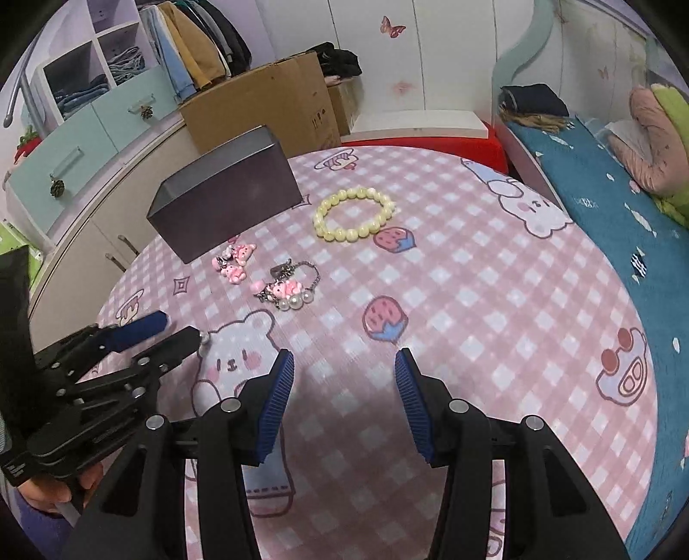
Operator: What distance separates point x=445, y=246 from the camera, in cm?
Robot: 18.3
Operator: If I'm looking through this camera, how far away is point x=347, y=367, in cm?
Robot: 14.8
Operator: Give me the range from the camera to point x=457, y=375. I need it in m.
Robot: 0.131
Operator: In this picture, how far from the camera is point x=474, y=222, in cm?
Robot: 19.1
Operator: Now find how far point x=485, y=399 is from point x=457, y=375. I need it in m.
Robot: 0.021
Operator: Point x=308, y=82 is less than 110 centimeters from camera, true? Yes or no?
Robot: Yes
